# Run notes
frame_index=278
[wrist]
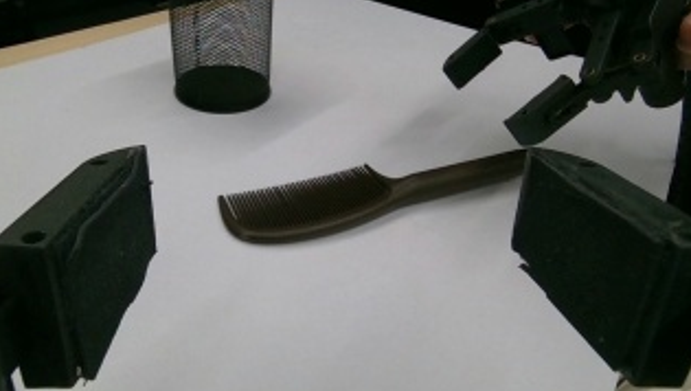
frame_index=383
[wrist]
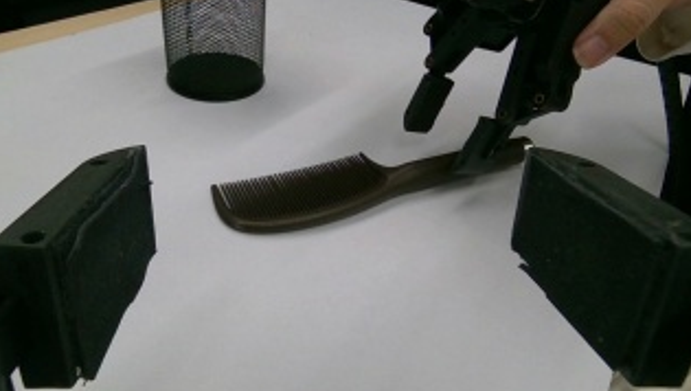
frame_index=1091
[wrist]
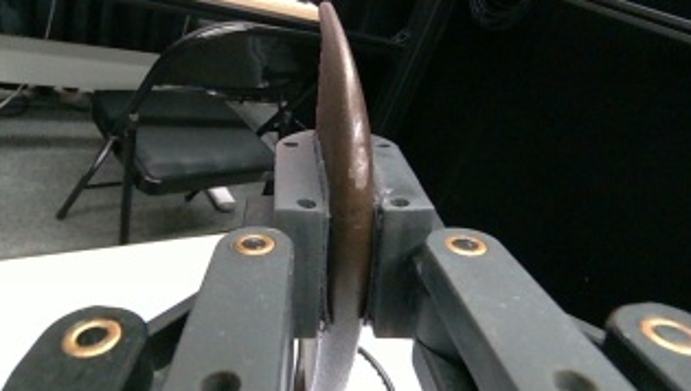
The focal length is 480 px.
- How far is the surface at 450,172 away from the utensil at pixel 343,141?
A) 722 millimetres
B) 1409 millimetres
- B
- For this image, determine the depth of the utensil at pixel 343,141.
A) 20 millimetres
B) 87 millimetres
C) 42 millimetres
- B
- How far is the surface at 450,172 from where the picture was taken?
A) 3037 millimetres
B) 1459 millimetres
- B
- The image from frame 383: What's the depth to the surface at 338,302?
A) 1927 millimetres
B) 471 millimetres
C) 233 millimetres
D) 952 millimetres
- C
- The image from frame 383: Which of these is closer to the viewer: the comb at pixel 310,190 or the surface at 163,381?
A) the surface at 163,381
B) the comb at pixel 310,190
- A
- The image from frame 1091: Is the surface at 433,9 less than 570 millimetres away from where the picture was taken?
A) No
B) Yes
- A
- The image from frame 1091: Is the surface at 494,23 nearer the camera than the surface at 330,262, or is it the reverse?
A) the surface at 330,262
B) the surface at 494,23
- A
